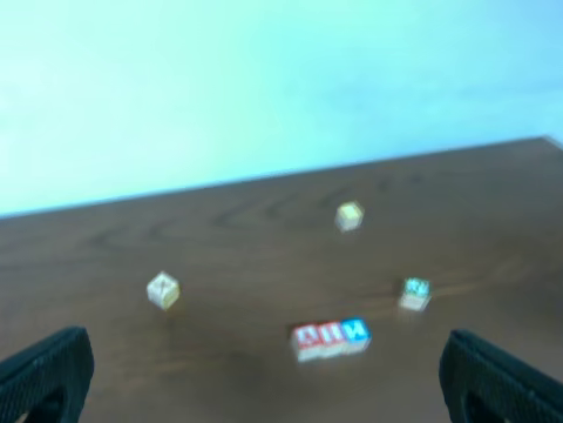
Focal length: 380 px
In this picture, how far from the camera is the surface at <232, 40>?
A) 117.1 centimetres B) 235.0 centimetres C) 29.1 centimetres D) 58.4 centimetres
D) 58.4 centimetres
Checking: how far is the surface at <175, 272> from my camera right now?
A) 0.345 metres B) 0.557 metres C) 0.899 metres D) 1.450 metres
B) 0.557 metres
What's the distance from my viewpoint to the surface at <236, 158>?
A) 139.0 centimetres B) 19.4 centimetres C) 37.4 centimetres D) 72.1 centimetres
D) 72.1 centimetres
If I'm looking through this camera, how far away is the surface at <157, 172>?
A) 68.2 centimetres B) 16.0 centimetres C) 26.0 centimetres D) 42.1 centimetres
A) 68.2 centimetres
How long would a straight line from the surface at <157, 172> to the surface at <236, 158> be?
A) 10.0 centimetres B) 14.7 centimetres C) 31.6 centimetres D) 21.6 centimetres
B) 14.7 centimetres
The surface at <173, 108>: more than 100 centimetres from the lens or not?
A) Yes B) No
B) No
